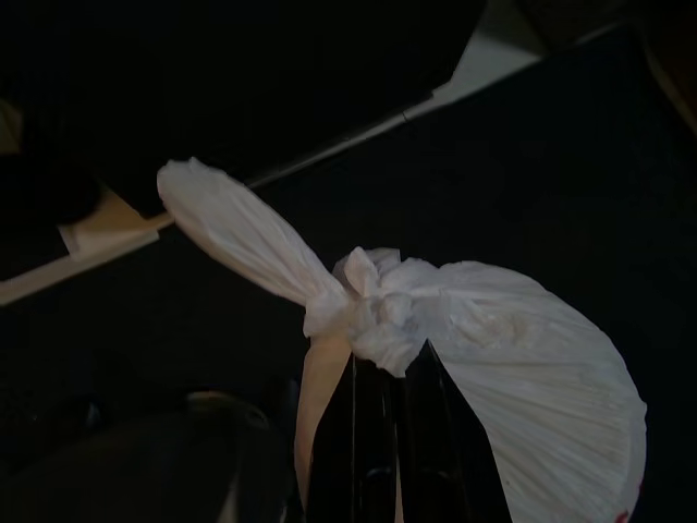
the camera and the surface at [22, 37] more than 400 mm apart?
no
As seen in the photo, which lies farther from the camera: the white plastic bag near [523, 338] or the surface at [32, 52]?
the surface at [32, 52]
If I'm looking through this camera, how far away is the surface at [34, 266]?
60.7 cm
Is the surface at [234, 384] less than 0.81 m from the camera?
yes
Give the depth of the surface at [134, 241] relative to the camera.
62.3 cm
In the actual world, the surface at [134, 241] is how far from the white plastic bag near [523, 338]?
60.7 cm
